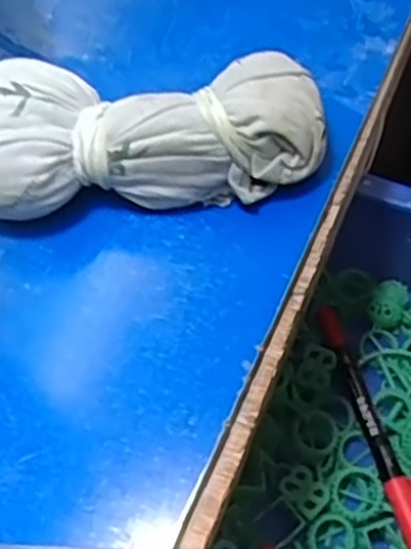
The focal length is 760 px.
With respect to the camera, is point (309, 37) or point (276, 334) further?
point (309, 37)

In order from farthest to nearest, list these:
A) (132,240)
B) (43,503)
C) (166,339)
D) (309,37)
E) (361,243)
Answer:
1. (361,243)
2. (309,37)
3. (132,240)
4. (166,339)
5. (43,503)

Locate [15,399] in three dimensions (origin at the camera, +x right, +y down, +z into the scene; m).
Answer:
(-0.062, 0.041, 0.253)

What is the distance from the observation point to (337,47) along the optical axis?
0.334m

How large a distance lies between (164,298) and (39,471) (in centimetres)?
7.2

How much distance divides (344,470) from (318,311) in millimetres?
87

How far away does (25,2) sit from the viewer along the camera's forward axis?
1.207 feet

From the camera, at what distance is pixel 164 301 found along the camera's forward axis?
0.884ft

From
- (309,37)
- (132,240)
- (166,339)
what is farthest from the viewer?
(309,37)

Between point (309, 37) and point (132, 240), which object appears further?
point (309, 37)

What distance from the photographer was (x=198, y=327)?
263 millimetres

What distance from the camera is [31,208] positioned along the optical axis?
273mm

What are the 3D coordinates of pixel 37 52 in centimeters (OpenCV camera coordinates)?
(-7.5, -9.9, 34.8)

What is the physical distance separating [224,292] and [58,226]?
2.75 inches

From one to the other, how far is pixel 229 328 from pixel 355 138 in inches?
4.04

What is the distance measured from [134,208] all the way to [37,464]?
0.101m

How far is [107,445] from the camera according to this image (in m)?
0.241

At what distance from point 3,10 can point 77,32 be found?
0.132 feet

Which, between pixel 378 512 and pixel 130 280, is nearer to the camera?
pixel 130 280

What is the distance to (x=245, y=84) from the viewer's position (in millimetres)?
270

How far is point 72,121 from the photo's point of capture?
10.73 inches

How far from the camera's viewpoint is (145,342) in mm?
261

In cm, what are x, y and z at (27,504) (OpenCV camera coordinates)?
(-5.4, 7.0, 23.3)
